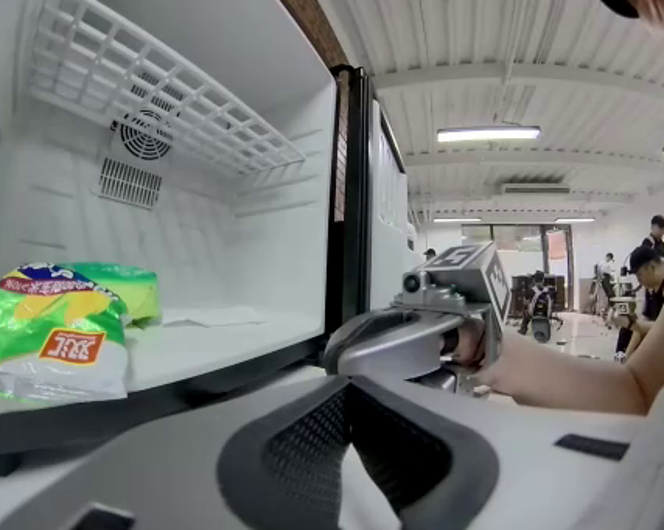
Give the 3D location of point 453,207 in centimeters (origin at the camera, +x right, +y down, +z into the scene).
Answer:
(216.8, -103.5, 387.6)

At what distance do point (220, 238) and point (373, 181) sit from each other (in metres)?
0.268

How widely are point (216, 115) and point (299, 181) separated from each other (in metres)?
0.145

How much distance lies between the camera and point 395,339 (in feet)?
0.457

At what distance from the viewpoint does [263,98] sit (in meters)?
0.349

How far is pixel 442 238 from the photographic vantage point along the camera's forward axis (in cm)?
393.4

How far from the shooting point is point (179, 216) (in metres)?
0.319

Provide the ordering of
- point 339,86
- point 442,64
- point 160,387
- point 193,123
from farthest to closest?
1. point 442,64
2. point 339,86
3. point 193,123
4. point 160,387

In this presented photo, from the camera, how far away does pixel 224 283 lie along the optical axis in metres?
0.380

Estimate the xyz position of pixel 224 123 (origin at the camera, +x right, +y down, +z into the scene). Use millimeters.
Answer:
(-139, -183, 262)

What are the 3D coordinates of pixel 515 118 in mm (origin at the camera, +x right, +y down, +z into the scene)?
(2244, -1804, 2164)

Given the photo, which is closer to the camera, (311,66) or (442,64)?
(311,66)

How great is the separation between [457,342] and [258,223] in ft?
1.044

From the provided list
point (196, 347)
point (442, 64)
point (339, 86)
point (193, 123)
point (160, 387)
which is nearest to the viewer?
point (160, 387)

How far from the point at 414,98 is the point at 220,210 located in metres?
2.719

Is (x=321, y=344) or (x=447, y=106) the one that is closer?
(x=321, y=344)

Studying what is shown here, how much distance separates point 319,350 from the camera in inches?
11.71

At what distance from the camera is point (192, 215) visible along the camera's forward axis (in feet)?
1.102

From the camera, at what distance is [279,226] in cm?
34.7

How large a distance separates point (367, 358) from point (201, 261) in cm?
32.2

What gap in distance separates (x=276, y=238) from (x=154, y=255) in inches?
7.02

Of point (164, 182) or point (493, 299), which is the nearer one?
point (493, 299)

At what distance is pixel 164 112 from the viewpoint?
210 millimetres
